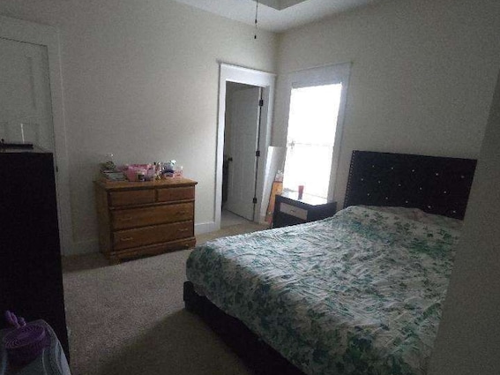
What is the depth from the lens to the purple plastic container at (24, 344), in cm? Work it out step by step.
Edges: (4, 339), (48, 339)
True span across the line of sight ≈ 14.4 cm
Apparent span = 48 - 4 = 44 px
Focal length ≈ 300 px
Depth = focal length · true span / apparent span = 300 · 14.4 / 44 = 98.2 cm
